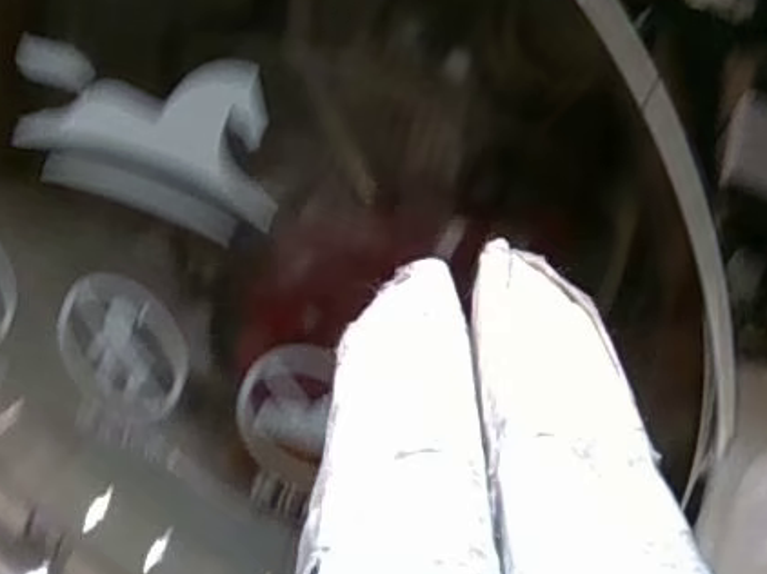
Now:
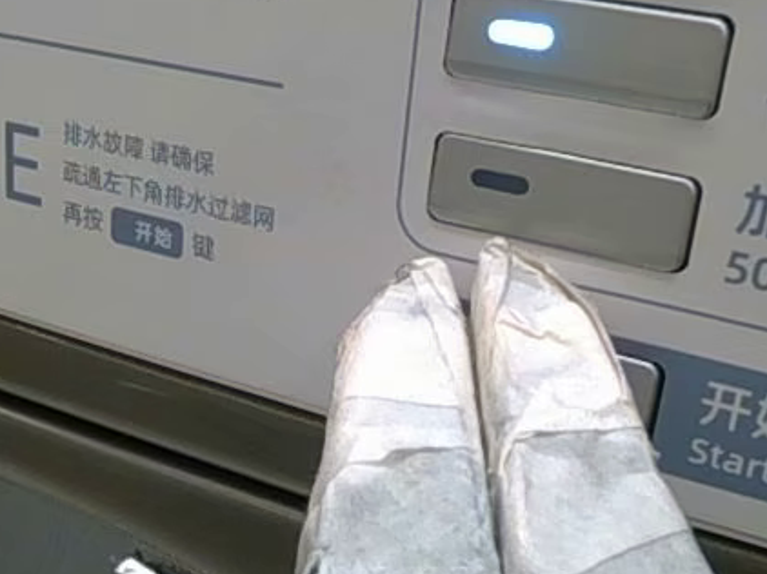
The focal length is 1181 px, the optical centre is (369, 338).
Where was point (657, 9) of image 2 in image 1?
out of view
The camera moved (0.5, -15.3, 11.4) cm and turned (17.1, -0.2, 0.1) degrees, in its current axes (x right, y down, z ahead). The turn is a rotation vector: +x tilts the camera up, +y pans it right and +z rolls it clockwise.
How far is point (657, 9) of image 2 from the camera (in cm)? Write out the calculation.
Same point in image 1: out of view, so can't triangulate
Depth ≈ 13.4 cm
